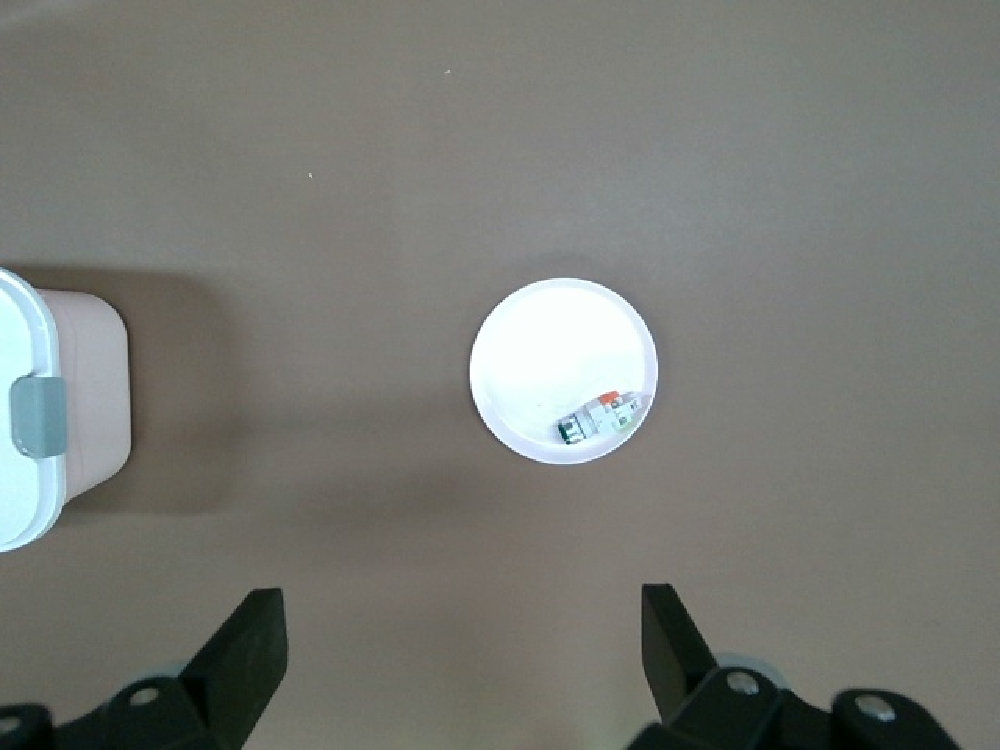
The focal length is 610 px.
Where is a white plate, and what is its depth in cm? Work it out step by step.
Location: (564, 342)
Edges: (471, 371), (657, 371)
Size in the image = 657 - 471 = 186 px
Actual size ≈ 18.5 cm
Distance = focal length · actual size / size in the image = 610 · 18.5 / 186 = 60.7 cm
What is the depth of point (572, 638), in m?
0.651
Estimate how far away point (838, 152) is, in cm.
57.7
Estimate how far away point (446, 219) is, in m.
0.600
